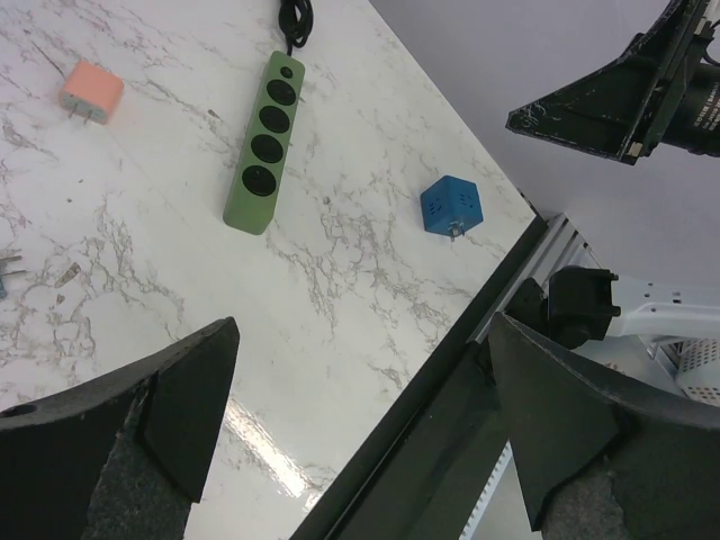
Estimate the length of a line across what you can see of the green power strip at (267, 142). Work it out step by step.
Real size: about 4.6 cm
Endpoints: (246, 137), (287, 148)
Size in pixels = sqrt((287 - 246)^2 + (148 - 137)^2) = 42 px
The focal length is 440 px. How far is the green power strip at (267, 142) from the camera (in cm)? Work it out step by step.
Depth = focal length * real size / size in pixels = 440 * 4.6 / 42 = 48.2 cm
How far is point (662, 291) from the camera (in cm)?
50.3
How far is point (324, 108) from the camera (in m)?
0.600
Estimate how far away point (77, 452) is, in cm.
6.8
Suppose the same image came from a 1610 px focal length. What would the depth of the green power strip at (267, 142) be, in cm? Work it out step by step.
Depth = focal length * real size / size in pixels = 1610 * 4.6 / 42 = 176.3 cm
